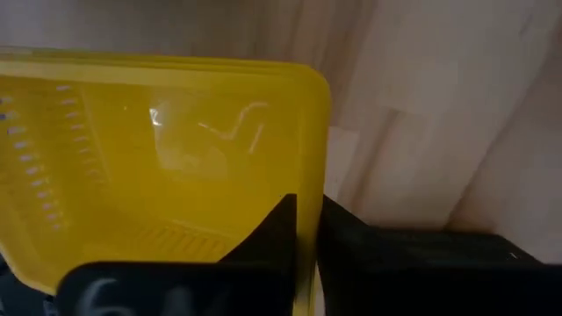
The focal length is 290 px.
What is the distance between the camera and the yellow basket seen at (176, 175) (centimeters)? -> Approx. 19.9 cm
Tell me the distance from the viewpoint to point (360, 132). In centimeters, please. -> Approx. 22.6 cm
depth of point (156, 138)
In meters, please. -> Approx. 0.192 m
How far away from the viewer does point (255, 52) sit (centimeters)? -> Approx. 21.8 cm
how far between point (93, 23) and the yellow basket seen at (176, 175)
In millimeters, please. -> Approx. 157 mm
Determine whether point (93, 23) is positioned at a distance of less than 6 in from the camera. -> No
